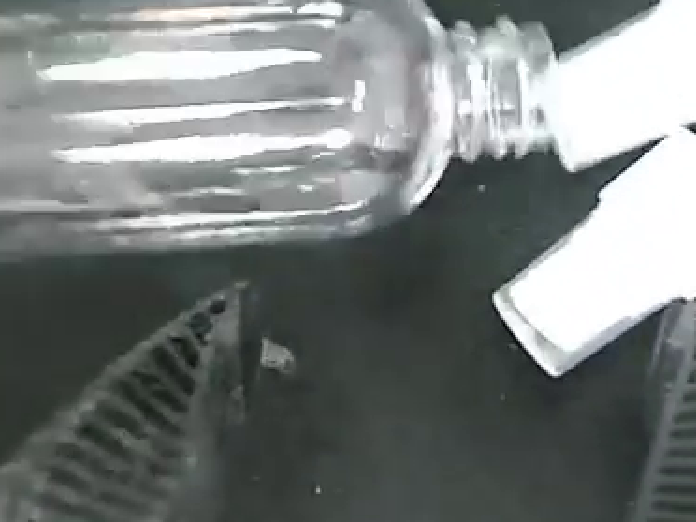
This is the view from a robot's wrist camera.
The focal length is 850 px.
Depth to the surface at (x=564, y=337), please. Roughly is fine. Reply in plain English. Depth: 141 mm.
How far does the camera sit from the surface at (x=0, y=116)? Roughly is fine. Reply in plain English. Roughly 132 mm from the viewpoint.
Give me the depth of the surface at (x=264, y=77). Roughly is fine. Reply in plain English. Roughly 129 mm.
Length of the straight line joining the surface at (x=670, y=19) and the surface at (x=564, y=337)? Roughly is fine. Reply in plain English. My estimate is 52 mm.
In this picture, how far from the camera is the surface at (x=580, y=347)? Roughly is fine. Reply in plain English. The surface at (x=580, y=347) sits about 141 mm away.
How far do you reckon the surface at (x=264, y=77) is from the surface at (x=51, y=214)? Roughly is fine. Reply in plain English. Best guess: 42 mm.
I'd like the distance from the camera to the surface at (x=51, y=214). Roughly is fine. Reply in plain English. Approximately 137 mm.
